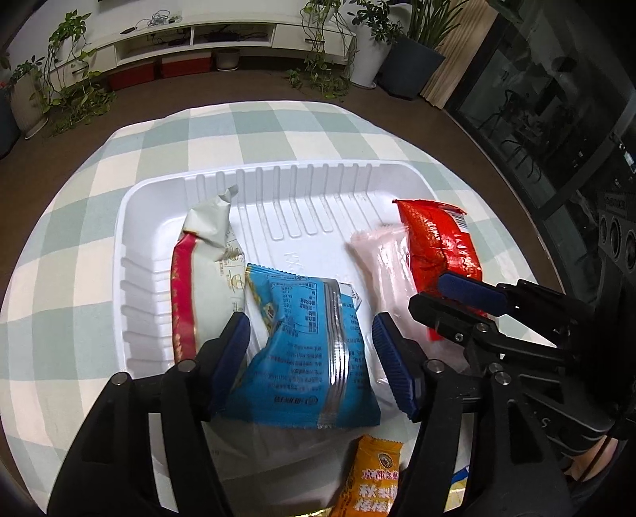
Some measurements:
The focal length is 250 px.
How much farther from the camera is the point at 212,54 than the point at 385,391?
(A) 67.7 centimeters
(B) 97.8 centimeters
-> B
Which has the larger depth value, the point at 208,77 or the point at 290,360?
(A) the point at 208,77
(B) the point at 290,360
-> A
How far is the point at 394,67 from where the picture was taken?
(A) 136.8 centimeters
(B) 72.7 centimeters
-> A
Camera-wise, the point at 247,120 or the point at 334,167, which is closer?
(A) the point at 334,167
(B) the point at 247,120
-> A
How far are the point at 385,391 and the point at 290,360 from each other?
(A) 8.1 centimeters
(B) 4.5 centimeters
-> A
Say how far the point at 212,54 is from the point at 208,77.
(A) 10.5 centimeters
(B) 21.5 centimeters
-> B
